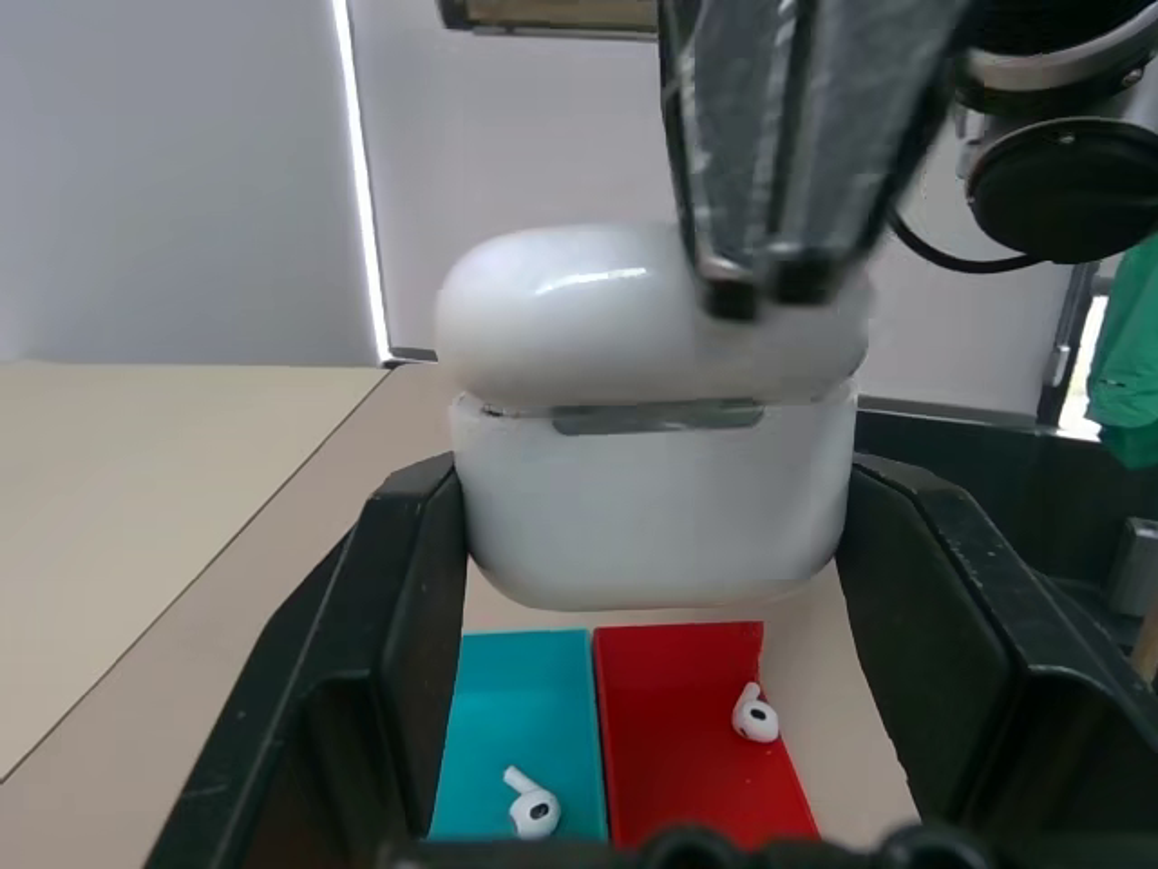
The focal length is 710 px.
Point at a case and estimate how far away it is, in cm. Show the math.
Position in the image: (652, 444)
Opposite edges: (449, 418), (854, 418)
Apparent size = 854 - 449 = 405 px
True size ≈ 4.7 cm
Distance from the camera = focal length × true size / apparent size = 710 × 4.7 / 405 = 8.2 cm
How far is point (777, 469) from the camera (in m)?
0.083
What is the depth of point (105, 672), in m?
0.343
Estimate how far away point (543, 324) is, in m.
0.073
